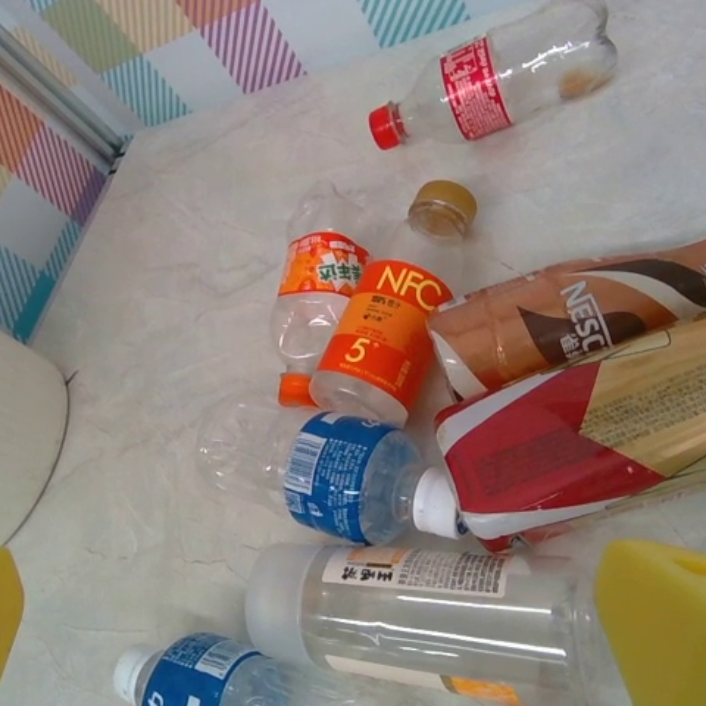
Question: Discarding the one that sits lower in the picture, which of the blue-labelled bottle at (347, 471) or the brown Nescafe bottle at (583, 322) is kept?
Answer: The brown Nescafe bottle.

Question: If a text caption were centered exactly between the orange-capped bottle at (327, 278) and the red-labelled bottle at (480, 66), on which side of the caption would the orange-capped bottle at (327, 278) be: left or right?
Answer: Left.

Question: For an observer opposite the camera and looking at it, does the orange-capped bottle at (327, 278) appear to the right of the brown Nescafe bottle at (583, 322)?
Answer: Yes.

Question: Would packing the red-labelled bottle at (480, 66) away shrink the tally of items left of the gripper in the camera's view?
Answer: No.

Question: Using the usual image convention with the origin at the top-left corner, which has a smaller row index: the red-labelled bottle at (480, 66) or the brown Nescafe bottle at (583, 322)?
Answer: The red-labelled bottle.

